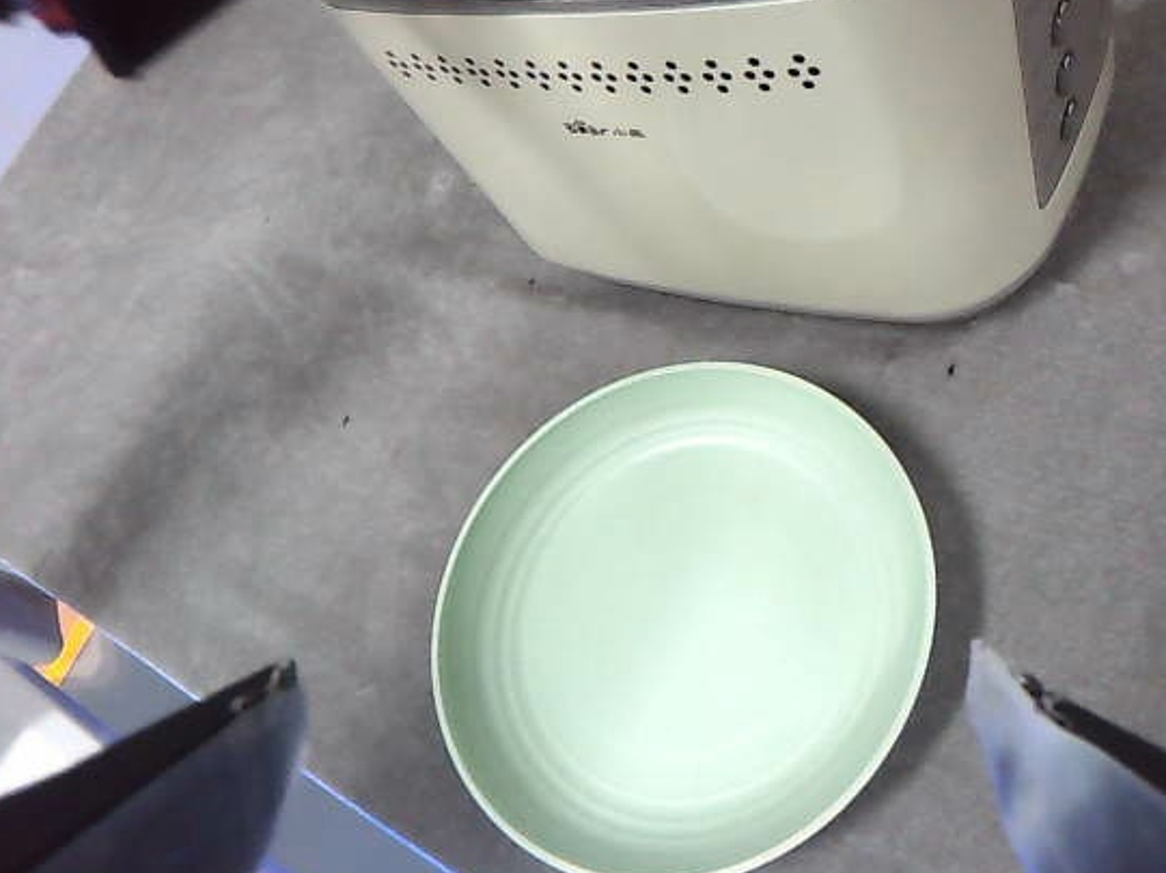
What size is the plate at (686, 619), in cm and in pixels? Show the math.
Actual span ≈ 19.8 cm
Edge pixels: (491, 819), (876, 433)
Span in pixels = sqrt((876 - 491)^2 + (819 - 433)^2) = 545 px
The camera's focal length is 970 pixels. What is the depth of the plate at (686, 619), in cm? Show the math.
Distance from the camera = focal length * actual span / span in pixels = 970 * 19.8 / 545 = 35.2 cm
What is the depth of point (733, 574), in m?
0.378
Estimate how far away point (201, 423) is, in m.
0.554
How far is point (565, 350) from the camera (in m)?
0.463
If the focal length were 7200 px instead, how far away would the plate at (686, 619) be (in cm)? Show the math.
Distance from the camera = focal length * actual span / span in pixels = 7200 * 19.8 / 545 = 261.6 cm
